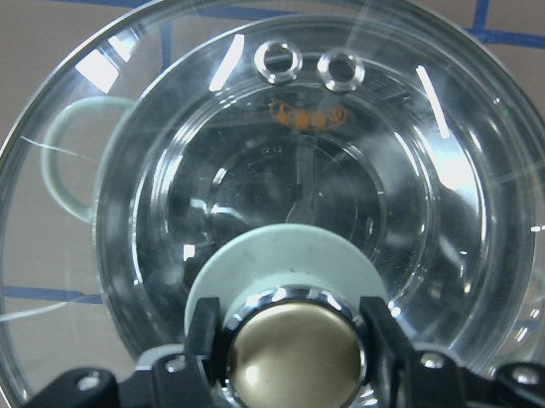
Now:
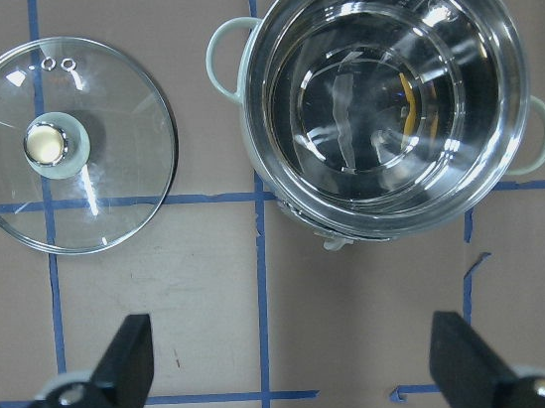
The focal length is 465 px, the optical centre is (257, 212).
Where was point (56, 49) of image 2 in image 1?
out of view
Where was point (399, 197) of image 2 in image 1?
hidden
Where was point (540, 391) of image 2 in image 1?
on the gripper
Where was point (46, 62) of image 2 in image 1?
out of view
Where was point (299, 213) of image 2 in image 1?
hidden
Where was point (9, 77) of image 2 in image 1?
out of view
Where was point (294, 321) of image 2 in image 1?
out of view
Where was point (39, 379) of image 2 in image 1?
out of view
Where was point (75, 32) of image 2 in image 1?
out of view
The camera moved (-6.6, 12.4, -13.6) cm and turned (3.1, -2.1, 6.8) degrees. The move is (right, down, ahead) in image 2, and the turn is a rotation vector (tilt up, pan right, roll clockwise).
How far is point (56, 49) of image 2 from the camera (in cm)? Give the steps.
Match in image 1: out of view, so can't triangulate
Depth ~ 50.5 cm
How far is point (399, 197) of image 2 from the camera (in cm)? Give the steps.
Match in image 1: hidden, so can't triangulate
Depth ~ 45.7 cm
